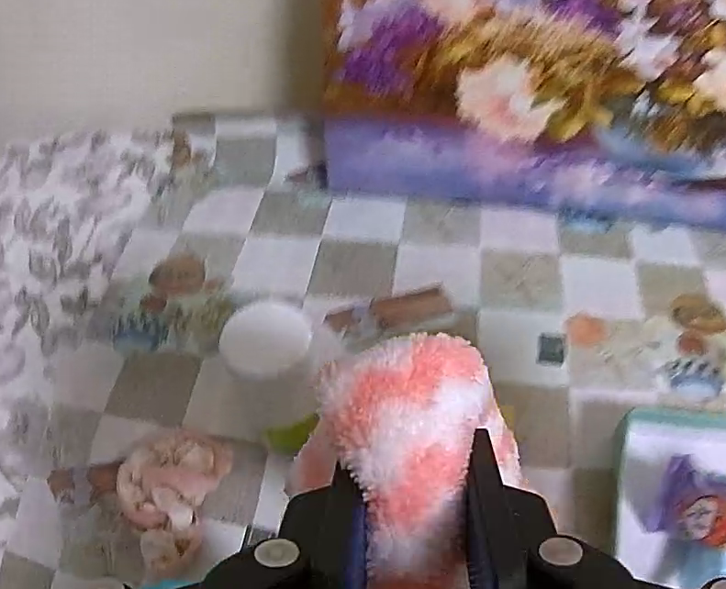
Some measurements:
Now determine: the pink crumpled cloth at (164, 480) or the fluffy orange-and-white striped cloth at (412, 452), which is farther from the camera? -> pink crumpled cloth
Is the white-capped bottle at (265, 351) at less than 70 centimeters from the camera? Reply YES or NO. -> YES.
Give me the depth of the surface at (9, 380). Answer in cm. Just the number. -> 40.5
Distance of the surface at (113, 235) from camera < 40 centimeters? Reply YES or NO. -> NO.
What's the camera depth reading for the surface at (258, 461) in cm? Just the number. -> 35.6
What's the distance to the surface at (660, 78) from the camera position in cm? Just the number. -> 39.0
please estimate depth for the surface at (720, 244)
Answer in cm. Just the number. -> 44.0
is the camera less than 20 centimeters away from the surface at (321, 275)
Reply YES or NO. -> NO.
